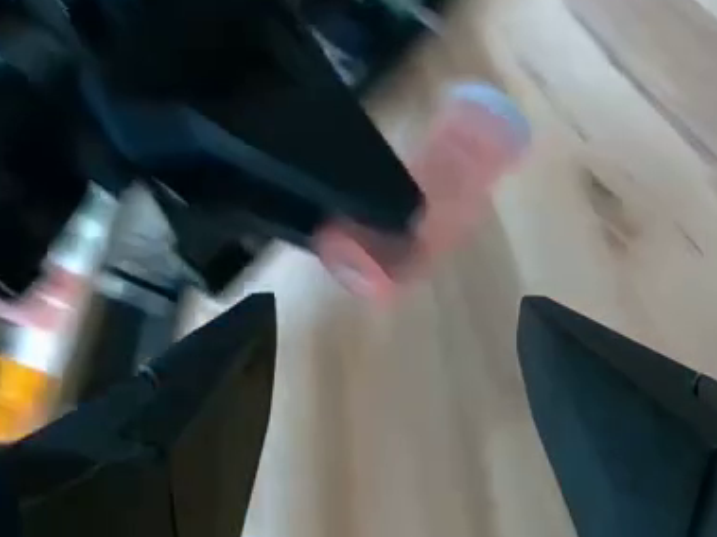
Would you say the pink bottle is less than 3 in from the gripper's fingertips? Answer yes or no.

yes

